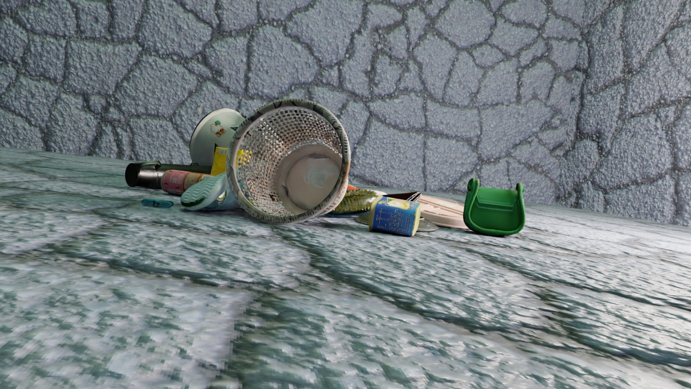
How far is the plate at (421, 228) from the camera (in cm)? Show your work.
Edges: (354, 218), (437, 226)
Real size parallel to the image plane ≈ 17.6 cm
Size in pixels = sqrt((437 - 354)^2 + (226 - 218)^2) = 83 px
Focal length ≈ 500 px
Distance from the camera = focal length * real size / size in pixels = 500 * 17.6 / 83 = 106.0 cm
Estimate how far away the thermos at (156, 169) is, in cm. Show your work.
Edges: (125, 173), (209, 173)
Real size parallel to the image plane ≈ 22.1 cm
Size in pixels = 209 - 125 = 84 px
Distance from the camera = focal length * real size / size in pixels = 500 * 22.1 / 84 = 131.5 cm
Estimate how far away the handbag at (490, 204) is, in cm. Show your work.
Edges: (463, 212), (525, 211)
Real size parallel to the image plane ≈ 13.4 cm
Size in pixels = sqrt((525 - 463)^2 + (212 - 211)^2) = 62 px
Distance from the camera = focal length * real size / size in pixels = 500 * 13.4 / 62 = 108.1 cm
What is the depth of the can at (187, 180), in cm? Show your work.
Edges: (165, 171), (212, 177)
Real size parallel to the image plane ≈ 10.9 cm
Size in pixels = sqrt((212 - 165)^2 + (177 - 171)^2) = 47 px
Distance from the camera = focal length * real size / size in pixels = 500 * 10.9 / 47 = 116.0 cm
